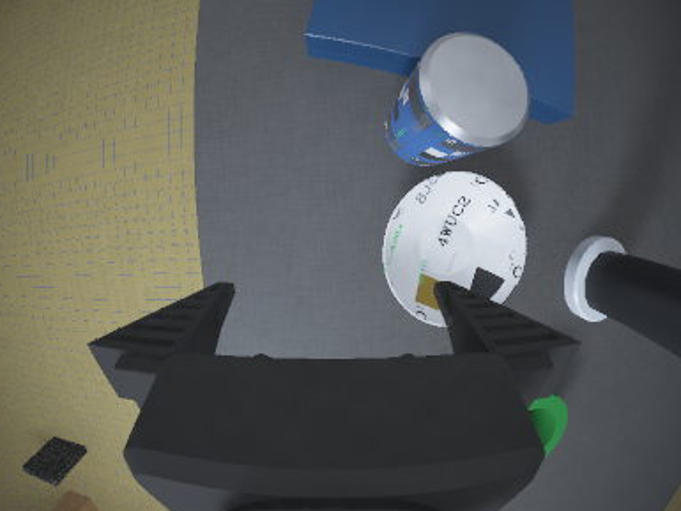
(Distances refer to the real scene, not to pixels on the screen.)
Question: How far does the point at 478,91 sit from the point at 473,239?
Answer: approx. 6 inches

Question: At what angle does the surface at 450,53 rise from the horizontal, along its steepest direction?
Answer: approx. 1 degree

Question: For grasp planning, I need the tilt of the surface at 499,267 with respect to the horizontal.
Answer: approx. 41 degrees

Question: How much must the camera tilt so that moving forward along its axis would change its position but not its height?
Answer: approx. 81 degrees

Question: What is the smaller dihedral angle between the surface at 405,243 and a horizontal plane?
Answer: approx. 37 degrees

